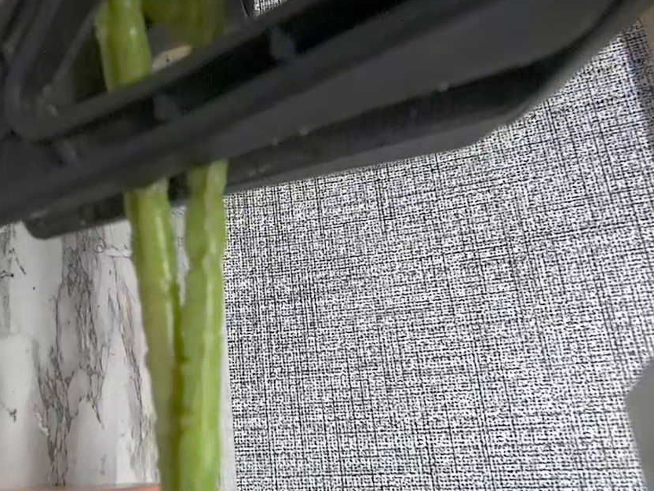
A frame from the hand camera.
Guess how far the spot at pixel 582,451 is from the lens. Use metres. I'd say 0.552 m.
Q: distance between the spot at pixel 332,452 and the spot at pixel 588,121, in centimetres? 42.0 cm
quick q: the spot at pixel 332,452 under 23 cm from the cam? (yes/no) No.
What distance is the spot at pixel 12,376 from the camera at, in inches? Roughly 7.8 in from the viewpoint.
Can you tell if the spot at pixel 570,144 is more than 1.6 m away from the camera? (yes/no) No.
